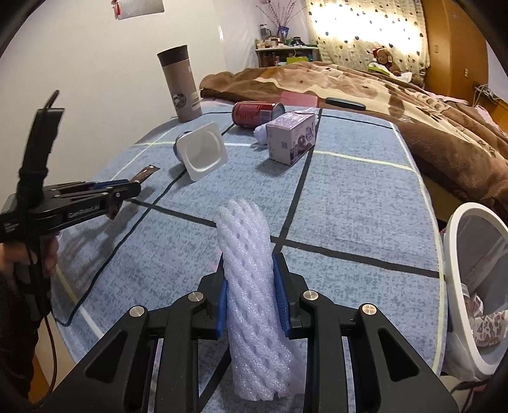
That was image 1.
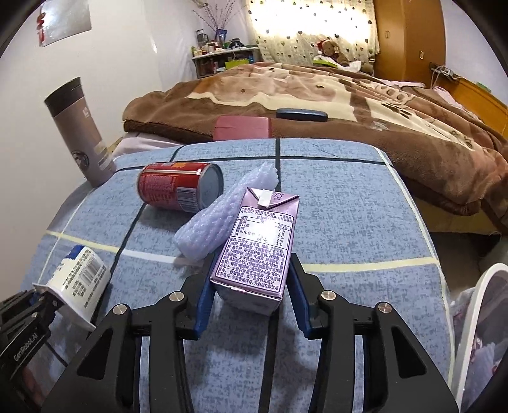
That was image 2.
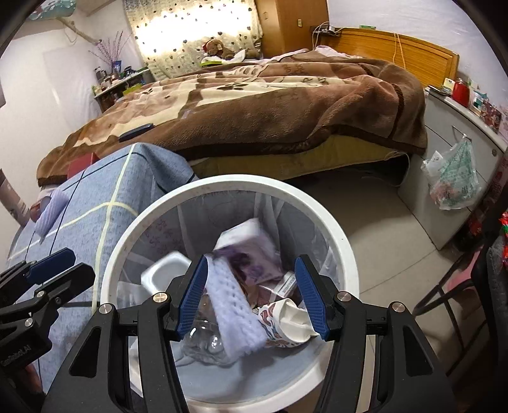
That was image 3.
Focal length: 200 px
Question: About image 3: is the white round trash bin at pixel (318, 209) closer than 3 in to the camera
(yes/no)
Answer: No.

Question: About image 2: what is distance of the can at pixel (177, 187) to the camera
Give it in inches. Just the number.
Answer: 6.7

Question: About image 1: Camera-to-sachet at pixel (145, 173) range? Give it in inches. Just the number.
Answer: 8.9

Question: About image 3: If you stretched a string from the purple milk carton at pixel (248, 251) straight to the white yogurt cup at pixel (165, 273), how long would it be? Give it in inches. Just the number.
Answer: 3.7

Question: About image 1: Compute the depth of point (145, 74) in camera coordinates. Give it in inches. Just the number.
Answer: 35.2

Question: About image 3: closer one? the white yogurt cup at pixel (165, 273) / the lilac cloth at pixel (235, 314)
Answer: lilac cloth

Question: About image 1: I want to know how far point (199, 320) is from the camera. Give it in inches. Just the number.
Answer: 2.6

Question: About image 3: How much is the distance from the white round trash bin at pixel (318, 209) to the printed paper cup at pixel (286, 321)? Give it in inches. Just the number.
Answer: 3.9

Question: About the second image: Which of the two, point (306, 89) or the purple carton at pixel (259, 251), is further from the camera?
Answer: point (306, 89)

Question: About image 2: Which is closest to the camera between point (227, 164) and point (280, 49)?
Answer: point (227, 164)

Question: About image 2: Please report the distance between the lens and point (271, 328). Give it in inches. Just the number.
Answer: 4.6

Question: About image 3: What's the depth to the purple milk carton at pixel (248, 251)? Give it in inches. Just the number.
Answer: 8.4

